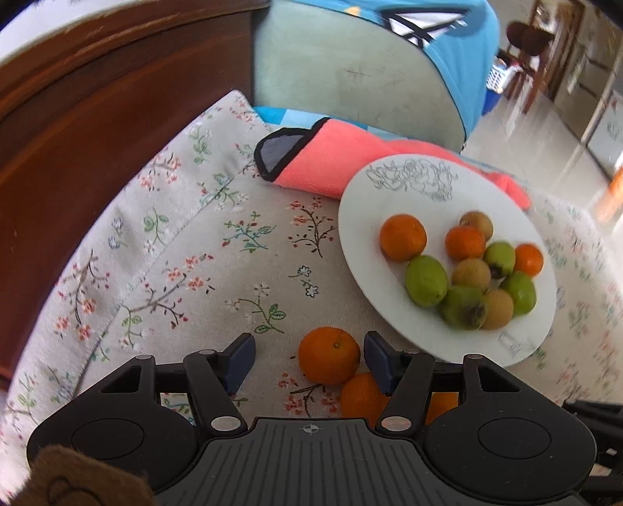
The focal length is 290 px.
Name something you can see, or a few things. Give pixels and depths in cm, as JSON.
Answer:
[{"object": "loose orange", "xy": [329, 354], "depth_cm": 14.2}, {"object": "dark wooden board", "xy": [78, 136], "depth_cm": 13.4}, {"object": "pink cloth", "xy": [331, 164], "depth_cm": 23.3}, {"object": "white plate", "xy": [389, 191], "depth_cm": 23.2}, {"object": "blue-green cushion", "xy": [351, 70], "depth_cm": 31.0}]

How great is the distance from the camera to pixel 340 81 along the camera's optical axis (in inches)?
12.84

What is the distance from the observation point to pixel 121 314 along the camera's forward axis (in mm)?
170

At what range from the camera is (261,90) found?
1.197ft

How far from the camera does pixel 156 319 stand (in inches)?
6.70

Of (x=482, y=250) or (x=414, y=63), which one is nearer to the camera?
(x=482, y=250)

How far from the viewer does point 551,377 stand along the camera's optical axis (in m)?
0.16

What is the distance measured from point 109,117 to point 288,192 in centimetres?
16.5

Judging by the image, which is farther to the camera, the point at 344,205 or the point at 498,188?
the point at 498,188

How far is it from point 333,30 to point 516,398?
1.293 feet

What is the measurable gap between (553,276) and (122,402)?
0.996 ft

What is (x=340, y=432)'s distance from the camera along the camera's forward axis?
0.194 ft

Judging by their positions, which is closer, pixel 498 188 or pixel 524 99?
pixel 498 188

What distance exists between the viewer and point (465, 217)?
0.21 m

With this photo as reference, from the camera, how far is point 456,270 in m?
0.18

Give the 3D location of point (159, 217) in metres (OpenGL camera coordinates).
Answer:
(-0.122, 0.041, -0.207)

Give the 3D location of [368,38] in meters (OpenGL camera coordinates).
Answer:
(0.068, 0.281, -0.267)

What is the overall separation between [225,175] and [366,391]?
0.22m
